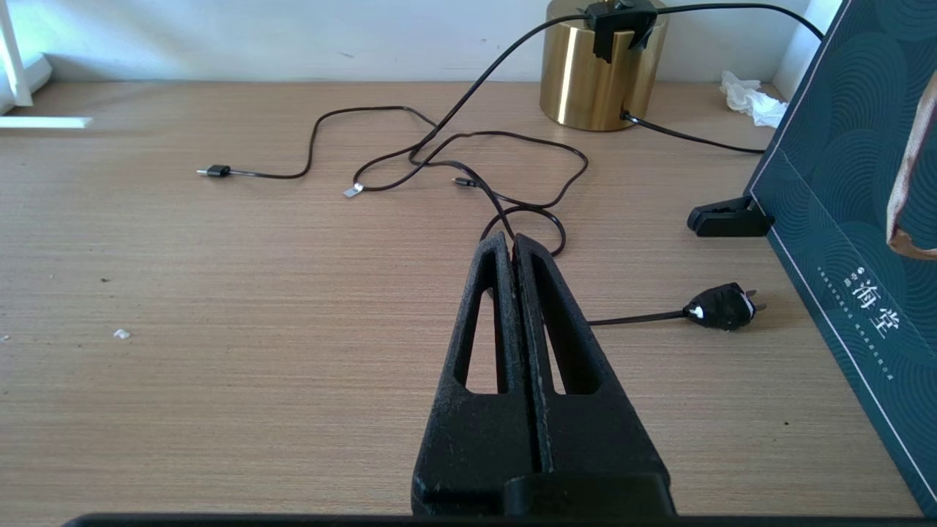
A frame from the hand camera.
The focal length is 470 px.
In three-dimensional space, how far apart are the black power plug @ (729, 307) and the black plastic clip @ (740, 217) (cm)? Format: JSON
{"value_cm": 9.7}
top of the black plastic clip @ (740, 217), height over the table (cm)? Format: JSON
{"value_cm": 2.1}
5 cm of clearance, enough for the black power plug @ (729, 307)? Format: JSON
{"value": true}
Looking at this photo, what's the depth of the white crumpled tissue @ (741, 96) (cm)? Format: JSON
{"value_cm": 52.1}
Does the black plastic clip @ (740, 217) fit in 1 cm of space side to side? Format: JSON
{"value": false}
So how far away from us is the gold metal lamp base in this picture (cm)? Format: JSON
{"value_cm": 47.7}
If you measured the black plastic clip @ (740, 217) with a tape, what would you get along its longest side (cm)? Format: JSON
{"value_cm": 7.1}
